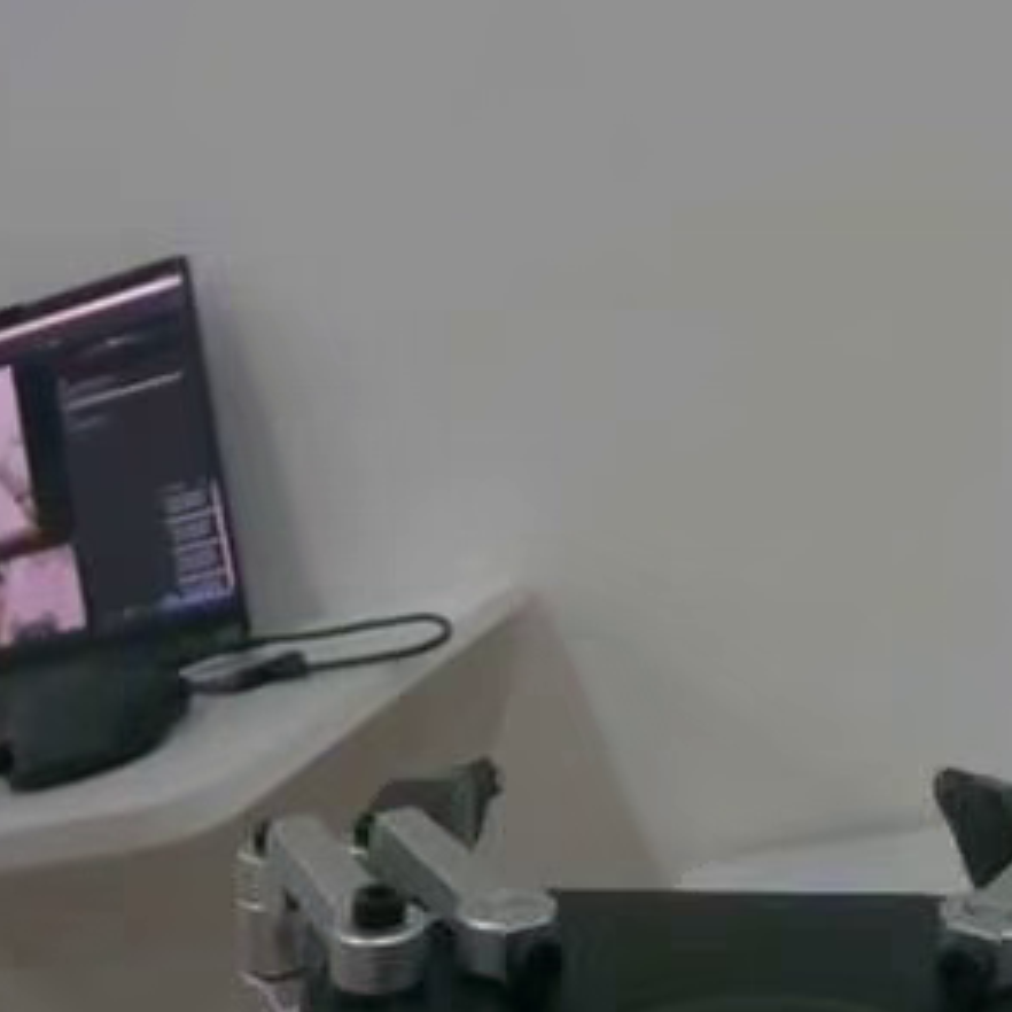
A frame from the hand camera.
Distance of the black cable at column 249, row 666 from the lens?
~59 cm
